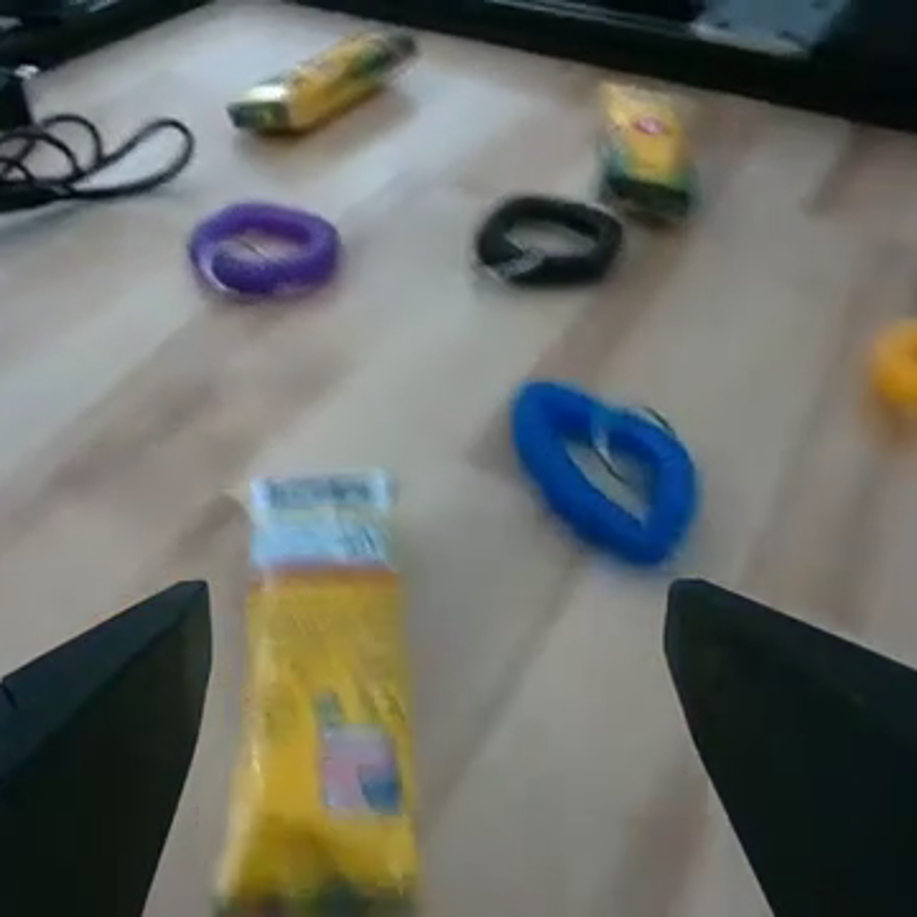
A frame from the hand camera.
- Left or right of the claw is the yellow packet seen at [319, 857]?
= left
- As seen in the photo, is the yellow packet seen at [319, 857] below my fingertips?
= yes
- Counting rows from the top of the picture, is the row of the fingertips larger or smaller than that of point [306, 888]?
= smaller
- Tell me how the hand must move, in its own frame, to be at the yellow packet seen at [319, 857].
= 18 mm left, 48 mm down, 5 mm forward
